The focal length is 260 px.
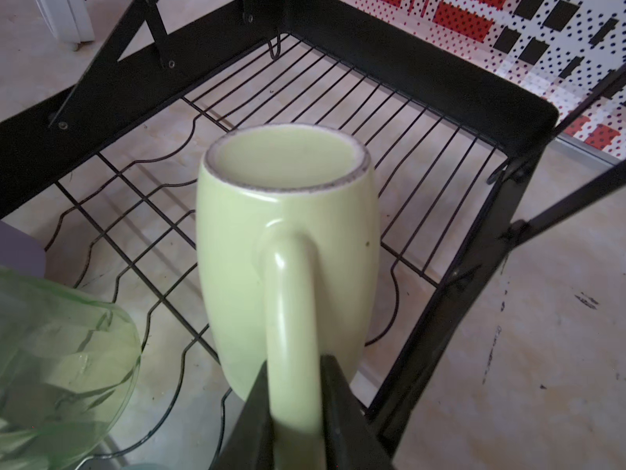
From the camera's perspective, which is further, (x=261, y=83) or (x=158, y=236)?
(x=261, y=83)

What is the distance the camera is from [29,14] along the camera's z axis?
0.33 meters

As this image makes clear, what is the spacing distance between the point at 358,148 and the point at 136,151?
0.25 metres

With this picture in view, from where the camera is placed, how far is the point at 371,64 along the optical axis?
270 millimetres

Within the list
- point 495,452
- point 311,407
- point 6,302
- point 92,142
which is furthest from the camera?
point 92,142

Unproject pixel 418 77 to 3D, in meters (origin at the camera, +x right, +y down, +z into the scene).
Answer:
(0.098, -0.139, 0.251)

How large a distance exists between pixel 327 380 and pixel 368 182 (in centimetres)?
5.5

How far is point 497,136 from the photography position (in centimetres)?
24.2

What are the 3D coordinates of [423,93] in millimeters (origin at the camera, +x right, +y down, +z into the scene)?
(106, -128, 259)

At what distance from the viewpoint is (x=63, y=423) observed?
0.11 metres

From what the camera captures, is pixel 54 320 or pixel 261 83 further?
pixel 261 83

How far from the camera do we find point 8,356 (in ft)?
0.28

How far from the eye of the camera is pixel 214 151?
3.52 inches

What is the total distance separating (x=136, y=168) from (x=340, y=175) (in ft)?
0.77

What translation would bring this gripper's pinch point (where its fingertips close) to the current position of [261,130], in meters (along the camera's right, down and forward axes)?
(-0.015, -0.088, 0.010)

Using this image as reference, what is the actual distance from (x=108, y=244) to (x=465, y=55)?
0.44m

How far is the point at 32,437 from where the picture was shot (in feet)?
0.33

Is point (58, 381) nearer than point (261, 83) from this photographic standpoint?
Yes

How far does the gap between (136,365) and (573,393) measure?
28.5 centimetres

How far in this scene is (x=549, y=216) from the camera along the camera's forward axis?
0.337 feet

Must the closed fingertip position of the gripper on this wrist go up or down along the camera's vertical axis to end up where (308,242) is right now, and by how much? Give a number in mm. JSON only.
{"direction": "up", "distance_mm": 47}

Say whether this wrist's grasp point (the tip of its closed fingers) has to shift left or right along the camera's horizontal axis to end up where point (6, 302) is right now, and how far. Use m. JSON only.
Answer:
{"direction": "left", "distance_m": 0.103}

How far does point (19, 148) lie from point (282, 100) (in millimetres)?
221

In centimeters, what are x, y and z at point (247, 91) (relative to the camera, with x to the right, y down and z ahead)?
(-7.3, -15.0, 28.5)

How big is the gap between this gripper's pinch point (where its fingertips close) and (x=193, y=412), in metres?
0.11

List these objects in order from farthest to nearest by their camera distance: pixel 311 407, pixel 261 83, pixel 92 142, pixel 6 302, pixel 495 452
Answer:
pixel 261 83, pixel 92 142, pixel 495 452, pixel 6 302, pixel 311 407

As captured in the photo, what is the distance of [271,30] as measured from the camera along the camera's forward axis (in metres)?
0.29
